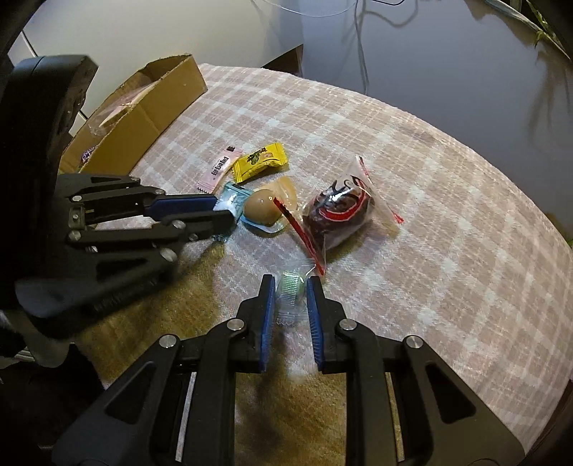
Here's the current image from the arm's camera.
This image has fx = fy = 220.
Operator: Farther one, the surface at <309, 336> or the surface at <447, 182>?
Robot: the surface at <447, 182>
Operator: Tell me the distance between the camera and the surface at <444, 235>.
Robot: 131 millimeters
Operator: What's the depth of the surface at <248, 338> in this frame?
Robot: 72 millimeters
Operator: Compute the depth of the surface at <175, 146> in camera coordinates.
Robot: 215 millimeters
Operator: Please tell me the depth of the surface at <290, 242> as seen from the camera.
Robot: 150 millimeters
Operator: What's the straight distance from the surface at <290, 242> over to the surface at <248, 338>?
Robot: 85 millimeters
